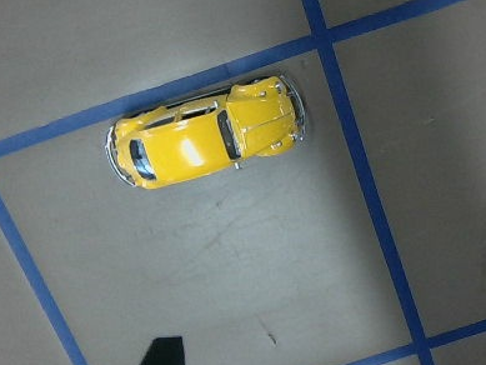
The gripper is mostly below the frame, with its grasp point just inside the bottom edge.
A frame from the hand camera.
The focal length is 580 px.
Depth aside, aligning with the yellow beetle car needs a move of 9 centimeters left and 4 centimeters up.
